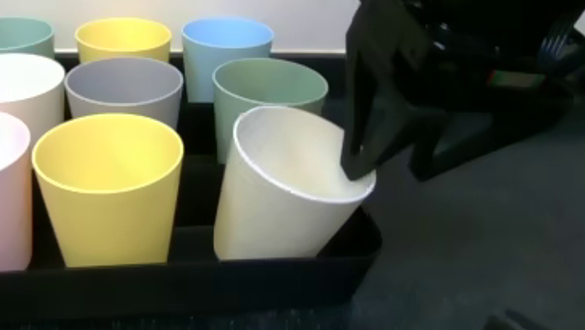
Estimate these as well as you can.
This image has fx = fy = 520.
distance from camera to the spot at (5, 306) = 24.0 centimeters.
distance from camera to the spot at (333, 171) = 29.6 centimeters.
cream cup pixel = (282, 195)
the black tray located at (127, 290) camera depth = 25.2 centimeters.
